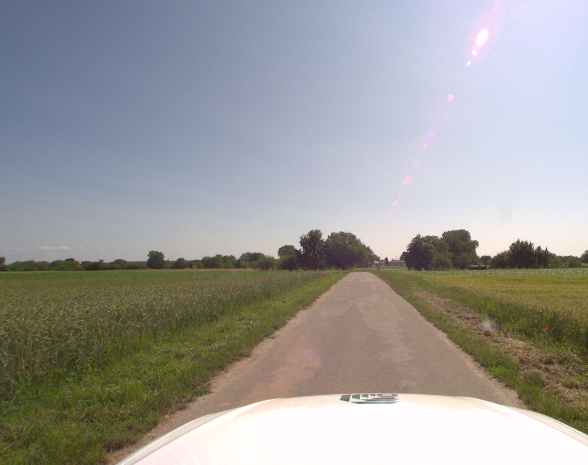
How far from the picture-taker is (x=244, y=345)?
6.50m

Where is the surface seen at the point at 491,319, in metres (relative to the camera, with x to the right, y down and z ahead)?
(4.52, 1.97, 7.22)

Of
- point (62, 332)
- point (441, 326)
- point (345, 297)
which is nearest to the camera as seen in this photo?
point (62, 332)

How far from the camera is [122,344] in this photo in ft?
19.2

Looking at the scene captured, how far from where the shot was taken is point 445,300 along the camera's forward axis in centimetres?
1101

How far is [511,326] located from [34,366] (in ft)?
25.8

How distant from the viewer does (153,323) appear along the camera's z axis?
733 centimetres

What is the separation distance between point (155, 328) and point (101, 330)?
1.40m

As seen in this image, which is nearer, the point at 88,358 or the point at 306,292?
the point at 88,358

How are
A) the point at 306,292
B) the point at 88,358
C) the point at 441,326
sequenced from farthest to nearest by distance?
the point at 306,292, the point at 441,326, the point at 88,358

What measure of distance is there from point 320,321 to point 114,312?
4.41m

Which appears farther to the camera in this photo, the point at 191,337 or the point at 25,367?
the point at 191,337

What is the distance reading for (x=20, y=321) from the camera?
6711 millimetres

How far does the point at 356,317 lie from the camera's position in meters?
9.15

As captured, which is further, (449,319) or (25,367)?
(449,319)

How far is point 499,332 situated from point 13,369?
7424 millimetres

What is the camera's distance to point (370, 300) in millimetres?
13163

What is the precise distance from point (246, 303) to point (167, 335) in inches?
175

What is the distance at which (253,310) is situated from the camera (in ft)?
34.9

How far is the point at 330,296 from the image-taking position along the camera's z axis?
1566 cm

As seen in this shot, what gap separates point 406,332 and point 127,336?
512 cm

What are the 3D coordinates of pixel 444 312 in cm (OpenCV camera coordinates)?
(401, 211, 868)

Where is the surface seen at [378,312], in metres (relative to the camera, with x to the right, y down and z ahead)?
(2.49, 2.33, 9.88)
